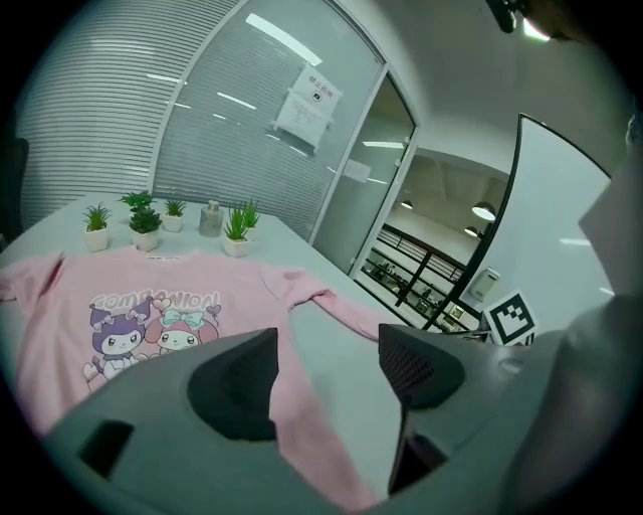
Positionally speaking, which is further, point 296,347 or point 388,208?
point 388,208

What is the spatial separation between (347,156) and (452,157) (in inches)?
59.50

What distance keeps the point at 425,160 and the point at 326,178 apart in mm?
3975

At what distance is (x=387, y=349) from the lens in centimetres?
7.8

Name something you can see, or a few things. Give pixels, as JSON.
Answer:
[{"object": "pink long-sleeved shirt", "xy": [151, 302]}, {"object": "paper notice", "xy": [308, 98]}]

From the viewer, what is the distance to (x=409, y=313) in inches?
70.95

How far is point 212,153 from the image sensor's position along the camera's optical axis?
0.564 meters

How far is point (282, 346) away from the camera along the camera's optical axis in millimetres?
187

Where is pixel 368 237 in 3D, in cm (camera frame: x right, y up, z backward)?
(55.8, 22.7, -196.1)

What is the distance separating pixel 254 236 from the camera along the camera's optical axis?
466 mm

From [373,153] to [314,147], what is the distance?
105.1cm

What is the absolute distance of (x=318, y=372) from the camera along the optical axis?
0.178 m

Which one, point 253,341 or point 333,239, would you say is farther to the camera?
point 333,239

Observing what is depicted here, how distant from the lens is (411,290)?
179.8 cm

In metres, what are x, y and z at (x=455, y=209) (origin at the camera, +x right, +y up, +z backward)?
(3.681, 1.289, -3.447)

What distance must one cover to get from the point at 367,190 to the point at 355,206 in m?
0.248

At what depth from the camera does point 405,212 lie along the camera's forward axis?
4.737 meters

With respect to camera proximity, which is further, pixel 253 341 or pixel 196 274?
pixel 196 274
